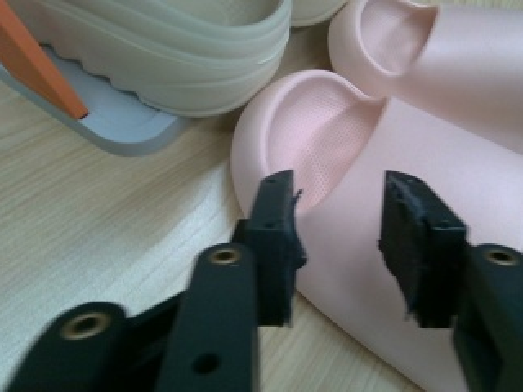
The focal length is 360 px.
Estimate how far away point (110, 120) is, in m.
0.171
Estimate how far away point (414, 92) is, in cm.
21.4
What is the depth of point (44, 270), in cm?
14.4
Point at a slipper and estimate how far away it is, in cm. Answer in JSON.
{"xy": [322, 131], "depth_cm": 19.4}
